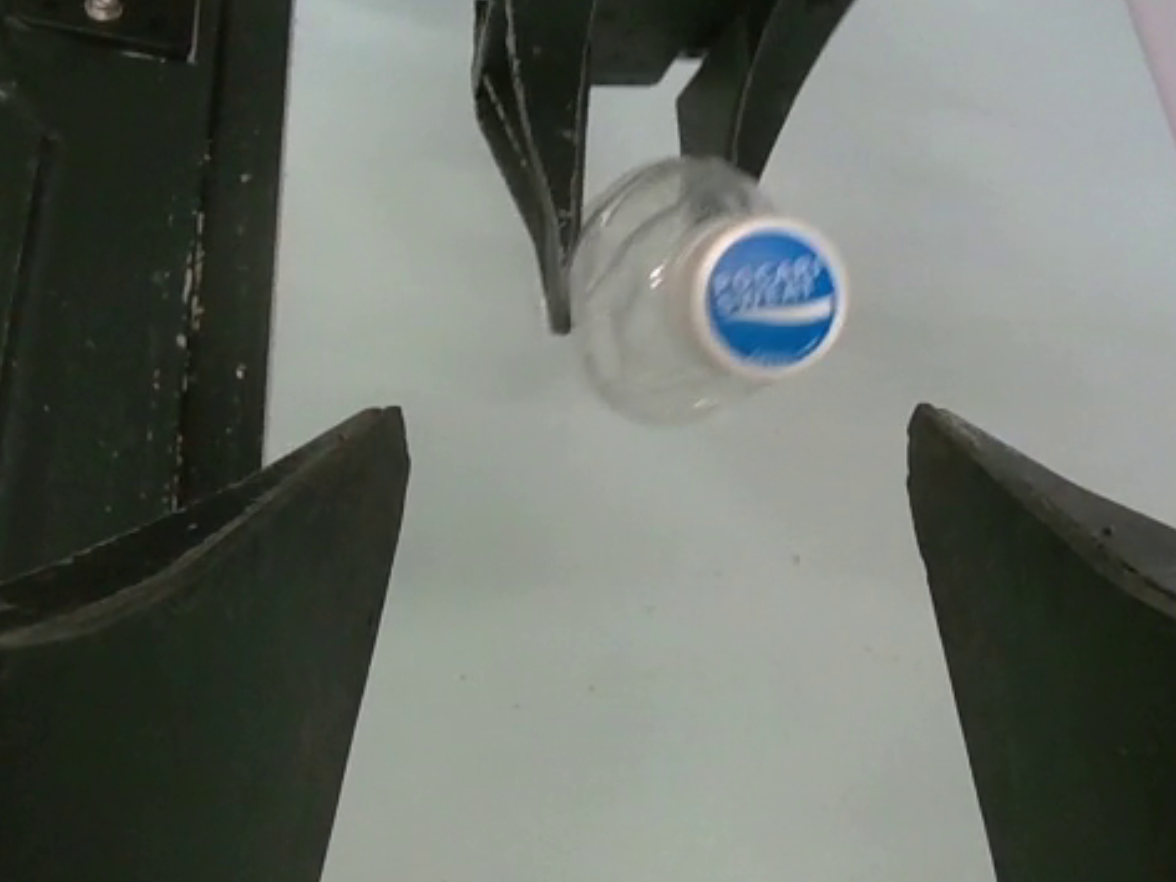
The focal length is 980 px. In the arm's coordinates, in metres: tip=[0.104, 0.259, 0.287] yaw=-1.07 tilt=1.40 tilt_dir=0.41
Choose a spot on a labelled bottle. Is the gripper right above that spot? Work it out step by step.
Labelled bottle: pixel (708, 295)
Going straight down, the gripper lands at: (323, 663)
Gap right in the picture ≈ 0.014 m
Gap up in the picture ≈ 0.029 m
Picture right, in the arm's axes = (cos(yaw), sin(yaw)) = (cos(-1.07), sin(-1.07)) = (0.480, -0.877)
Picture up, in the arm's axes = (-sin(yaw), cos(yaw)) = (0.877, 0.480)
Move = gap right × picture right + gap up × picture up = 0.014 × (0.480, -0.877) + 0.029 × (0.877, 0.480) = (0.032, 0.002) m
Target = tip + move = (0.104, 0.259) + (0.032, 0.002) = (0.136, 0.261) m
Length of the move = √(0.032² + 0.002²) = 0.032 m
Lined up (within 0.02 m)? 0.032 ≥ 0.02, so no
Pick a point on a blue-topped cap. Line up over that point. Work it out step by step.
Blue-topped cap: pixel (768, 287)
Going straight down, the gripper lands at: (323, 663)
Gap right in the picture ≈ 0.025 m
Gap up in the picture ≈ 0.031 m
Picture right, in the arm's axes = (cos(yaw), sin(yaw)) = (cos(-1.07), sin(-1.07)) = (0.480, -0.877)
Picture up, in the arm's axes = (-sin(yaw), cos(yaw)) = (0.877, 0.480)
Move = gap right × picture right + gap up × picture up = 0.025 × (0.480, -0.877) + 0.031 × (0.877, 0.480) = (0.039, -0.007) m
Target = tip + move = (0.104, 0.259) + (0.039, -0.007) = (0.143, 0.252) m
Length of the move = √(0.039² + (-0.007)²) = 0.040 m
Lined up already (within 0.02 m)? 0.040 ≥ 0.02, so no
